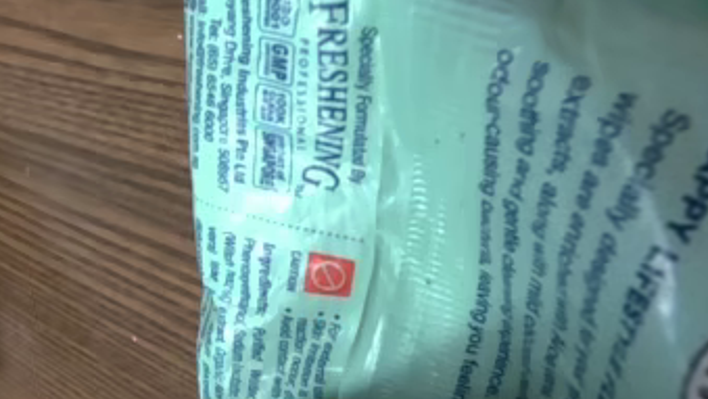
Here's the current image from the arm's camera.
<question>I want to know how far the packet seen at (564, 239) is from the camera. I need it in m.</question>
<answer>0.083 m</answer>
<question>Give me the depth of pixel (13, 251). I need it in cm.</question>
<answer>16.1 cm</answer>
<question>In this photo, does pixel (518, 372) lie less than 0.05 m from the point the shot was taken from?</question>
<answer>no</answer>
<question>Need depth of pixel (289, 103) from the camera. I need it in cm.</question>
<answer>8.9 cm</answer>
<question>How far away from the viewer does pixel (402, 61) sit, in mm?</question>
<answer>84 mm</answer>
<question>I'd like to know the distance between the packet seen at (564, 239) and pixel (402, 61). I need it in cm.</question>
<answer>2.8 cm</answer>
